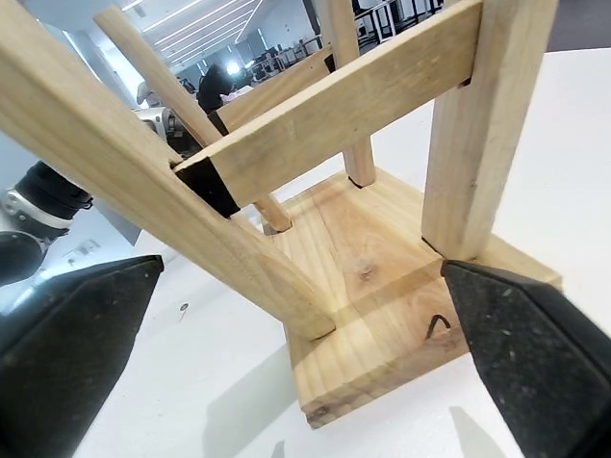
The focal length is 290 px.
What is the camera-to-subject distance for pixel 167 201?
9.7cm

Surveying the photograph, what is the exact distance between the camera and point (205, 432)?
0.168 m

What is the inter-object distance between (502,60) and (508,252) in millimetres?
92

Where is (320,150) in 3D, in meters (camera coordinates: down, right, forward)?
(-0.030, 0.006, 0.113)

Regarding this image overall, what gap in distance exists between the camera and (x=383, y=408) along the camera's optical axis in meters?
0.137

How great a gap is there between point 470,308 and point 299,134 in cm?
7.9

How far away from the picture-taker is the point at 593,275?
14.7 centimetres

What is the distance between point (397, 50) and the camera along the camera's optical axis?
0.327 feet

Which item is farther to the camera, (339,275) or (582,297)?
(339,275)

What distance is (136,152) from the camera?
90mm

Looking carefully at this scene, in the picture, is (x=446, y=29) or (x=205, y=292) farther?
(x=205, y=292)

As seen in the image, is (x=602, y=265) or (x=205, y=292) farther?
(x=205, y=292)

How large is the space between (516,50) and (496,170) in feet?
0.159

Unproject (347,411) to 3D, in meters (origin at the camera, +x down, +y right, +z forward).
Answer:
(0.092, 0.021, 0.142)

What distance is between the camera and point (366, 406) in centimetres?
14.1

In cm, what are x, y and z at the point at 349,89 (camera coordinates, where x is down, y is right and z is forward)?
(-4.8, 1.5, 10.3)

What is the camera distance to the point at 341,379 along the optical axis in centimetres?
14.0

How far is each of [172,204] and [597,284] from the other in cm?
19.8

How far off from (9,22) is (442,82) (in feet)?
0.411

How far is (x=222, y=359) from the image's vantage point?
210mm

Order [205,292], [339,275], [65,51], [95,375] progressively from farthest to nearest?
[205,292]
[339,275]
[65,51]
[95,375]

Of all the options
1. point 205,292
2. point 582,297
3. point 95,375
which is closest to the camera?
point 95,375
